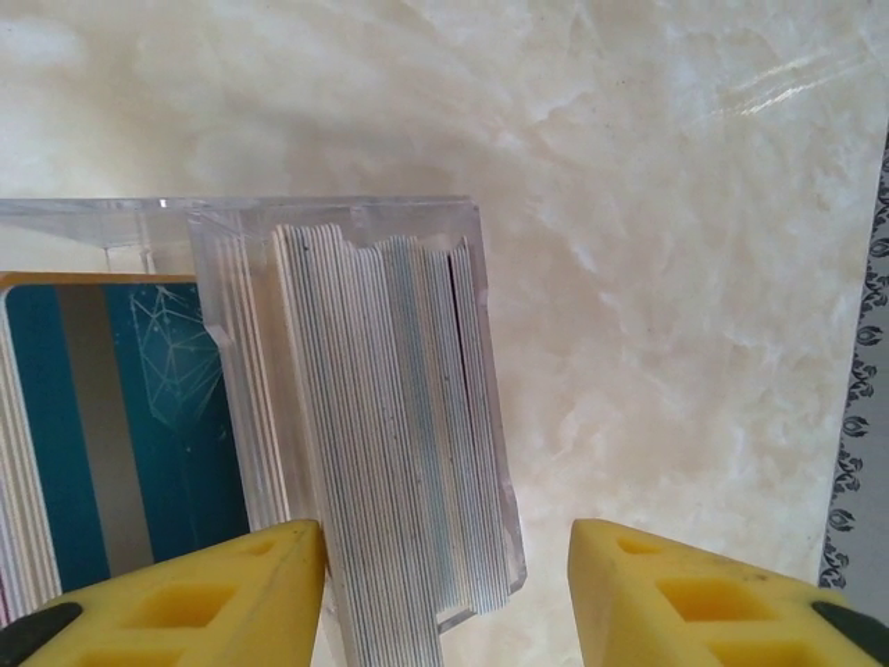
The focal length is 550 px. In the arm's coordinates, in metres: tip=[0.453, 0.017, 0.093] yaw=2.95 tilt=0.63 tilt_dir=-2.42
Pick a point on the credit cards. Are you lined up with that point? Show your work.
Credit cards: at (389, 417)
Going straight down, the gripper lands at: (433, 534)
Error right in the picture ≈ -0.008 m
Error up in the picture ≈ 0.022 m
Picture right, in the arm's axes = (cos(yaw), sin(yaw)) = (cos(2.95), sin(2.95)) = (-0.982, 0.190)
Picture up, in the arm's axes = (-sin(yaw), cos(yaw)) = (-0.190, -0.982)
Move = error right × picture right + error up × picture up = -0.008 × (-0.982, 0.190) + 0.022 × (-0.190, -0.982) = (0.004, -0.023) m
Target = tip + move = (0.453, 0.017) + (0.004, -0.023) = (0.457, -0.006) m
Length of the move = √(0.004² + (-0.023)²) = 0.023 m
Lined up (within 0.02 m)? 0.023 ≥ 0.02, so no
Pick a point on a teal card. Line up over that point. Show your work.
Teal card: at (125, 417)
Going straight down, the gripper lands at: (433, 534)
Error right in the picture ≈ -0.049 m
Error up in the picture ≈ 0.023 m
Picture right, in the arm's axes = (cos(yaw), sin(yaw)) = (cos(2.95), sin(2.95)) = (-0.982, 0.190)
Picture up, in the arm's axes = (-sin(yaw), cos(yaw)) = (-0.190, -0.982)
Move = error right × picture right + error up × picture up = -0.049 × (-0.982, 0.190) + 0.023 × (-0.190, -0.982) = (0.044, -0.032) m
Target = tip + move = (0.453, 0.017) + (0.044, -0.032) = (0.497, -0.015) m
Length of the move = √(0.044² + (-0.032)²) = 0.054 m
Lined up to begin with (within 0.02 m)? 0.054 ≥ 0.02, so no
